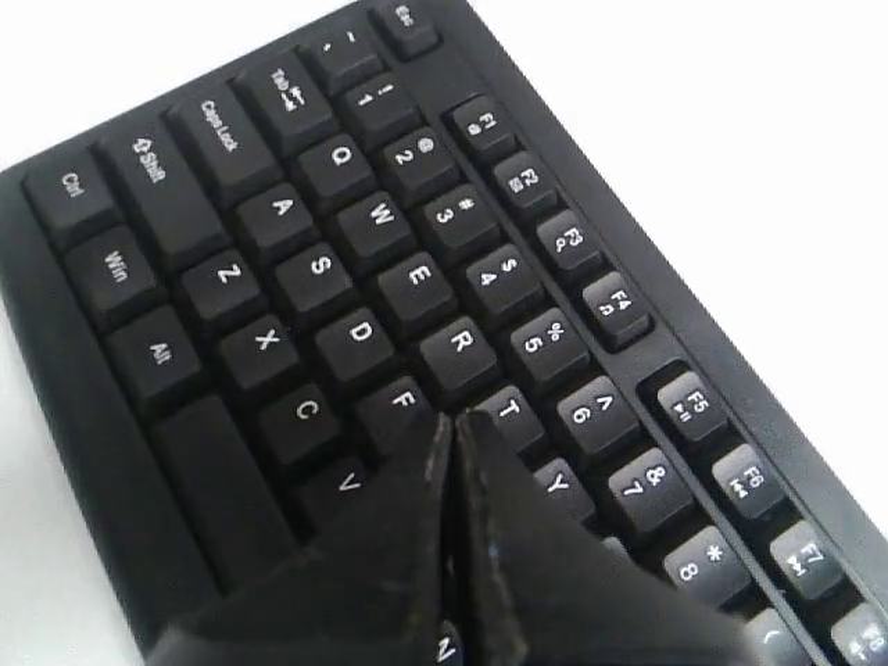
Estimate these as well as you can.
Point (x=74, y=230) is 0.016 m above the table.
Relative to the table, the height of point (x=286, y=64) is 0.019 m.
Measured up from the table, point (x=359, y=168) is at 0.021 m.
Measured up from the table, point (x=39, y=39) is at 0.000 m.
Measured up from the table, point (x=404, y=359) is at 0.019 m.
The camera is 0.172 m above the table.
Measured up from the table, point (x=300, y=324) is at 0.018 m.
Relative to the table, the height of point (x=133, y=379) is 0.017 m.
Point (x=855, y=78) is 0.000 m above the table.
